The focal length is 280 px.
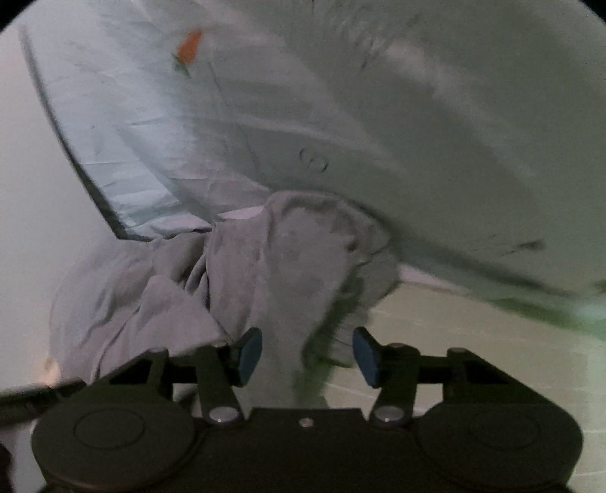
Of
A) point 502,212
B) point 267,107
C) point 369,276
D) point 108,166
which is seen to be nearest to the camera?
point 502,212

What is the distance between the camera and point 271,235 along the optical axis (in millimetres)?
268

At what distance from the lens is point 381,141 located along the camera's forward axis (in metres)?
0.189

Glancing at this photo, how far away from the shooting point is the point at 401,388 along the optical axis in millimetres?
67

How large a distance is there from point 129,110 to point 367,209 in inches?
13.39

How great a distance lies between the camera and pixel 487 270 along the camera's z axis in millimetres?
222

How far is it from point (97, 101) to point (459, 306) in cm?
54.2

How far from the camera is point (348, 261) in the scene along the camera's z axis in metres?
0.263

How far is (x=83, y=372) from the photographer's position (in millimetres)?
199

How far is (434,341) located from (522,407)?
19.4 centimetres

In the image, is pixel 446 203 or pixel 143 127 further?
pixel 143 127

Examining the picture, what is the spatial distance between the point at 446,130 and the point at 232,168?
23.4 cm

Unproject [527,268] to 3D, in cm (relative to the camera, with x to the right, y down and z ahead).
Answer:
(19.0, 0.0, 19.4)

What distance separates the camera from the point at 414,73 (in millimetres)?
133

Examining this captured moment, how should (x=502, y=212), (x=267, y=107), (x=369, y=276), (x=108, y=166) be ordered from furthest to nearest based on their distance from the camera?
(x=108, y=166)
(x=369, y=276)
(x=267, y=107)
(x=502, y=212)

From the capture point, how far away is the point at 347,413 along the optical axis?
57 millimetres

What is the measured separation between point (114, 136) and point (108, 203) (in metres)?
0.115

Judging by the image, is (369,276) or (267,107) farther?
(369,276)

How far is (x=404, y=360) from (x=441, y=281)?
0.207 m

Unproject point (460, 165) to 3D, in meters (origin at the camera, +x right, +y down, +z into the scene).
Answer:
(0.103, -0.071, 0.166)

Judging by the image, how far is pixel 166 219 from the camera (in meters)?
0.365

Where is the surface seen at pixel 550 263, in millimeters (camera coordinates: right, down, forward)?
(203, -4, 174)

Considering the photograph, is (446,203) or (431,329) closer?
(446,203)
